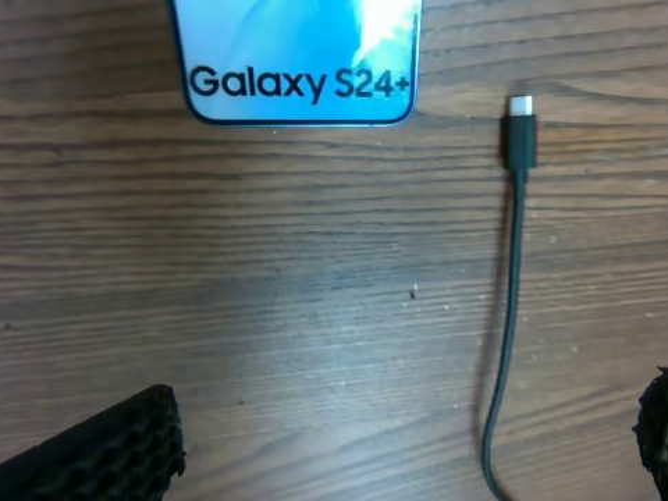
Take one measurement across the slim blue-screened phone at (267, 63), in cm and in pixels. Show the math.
Real size ~ 7.3 cm
Edges: (181, 63), (416, 63)
Size in pixels = 416 - 181 = 235 px
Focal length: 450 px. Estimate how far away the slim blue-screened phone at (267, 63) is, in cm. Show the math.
Distance = focal length * real size / size in pixels = 450 * 7.3 / 235 = 14.0 cm
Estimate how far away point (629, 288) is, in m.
0.222
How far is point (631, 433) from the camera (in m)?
0.276
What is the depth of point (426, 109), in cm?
16.4
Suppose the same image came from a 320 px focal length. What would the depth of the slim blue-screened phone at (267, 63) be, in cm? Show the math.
Distance = focal length * real size / size in pixels = 320 * 7.3 / 235 = 9.9 cm
